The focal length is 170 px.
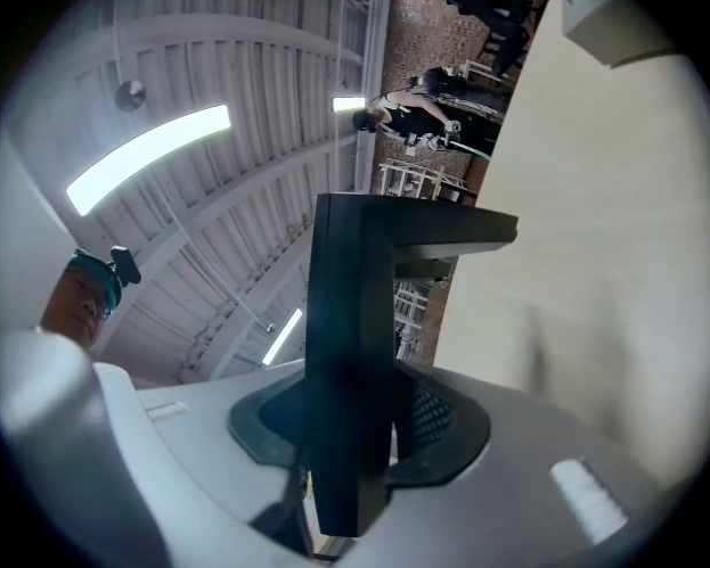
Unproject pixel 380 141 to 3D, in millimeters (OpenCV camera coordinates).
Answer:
(590, -3475, 3399)

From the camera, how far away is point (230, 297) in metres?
2.259

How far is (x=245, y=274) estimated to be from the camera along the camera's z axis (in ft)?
7.914

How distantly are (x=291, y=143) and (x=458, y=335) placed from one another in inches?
122.04

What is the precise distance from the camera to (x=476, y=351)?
276 millimetres

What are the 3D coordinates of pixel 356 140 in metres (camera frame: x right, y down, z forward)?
(0.002, -3.352, 3.271)

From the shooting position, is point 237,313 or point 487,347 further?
point 237,313

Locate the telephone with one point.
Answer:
(351, 332)

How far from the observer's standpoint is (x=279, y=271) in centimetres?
283.8

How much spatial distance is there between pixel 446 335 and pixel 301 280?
4082 mm

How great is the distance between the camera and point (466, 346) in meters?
0.315

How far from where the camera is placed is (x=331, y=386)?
0.070 m

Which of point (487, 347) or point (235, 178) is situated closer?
point (487, 347)

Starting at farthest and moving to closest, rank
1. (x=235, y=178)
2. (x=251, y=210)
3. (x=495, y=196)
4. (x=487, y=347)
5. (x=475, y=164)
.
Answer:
(x=475, y=164) → (x=251, y=210) → (x=235, y=178) → (x=495, y=196) → (x=487, y=347)

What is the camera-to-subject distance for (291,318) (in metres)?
3.125

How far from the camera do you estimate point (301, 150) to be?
2173 mm

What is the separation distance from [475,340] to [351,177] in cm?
514.6

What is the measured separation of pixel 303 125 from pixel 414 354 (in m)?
4.591
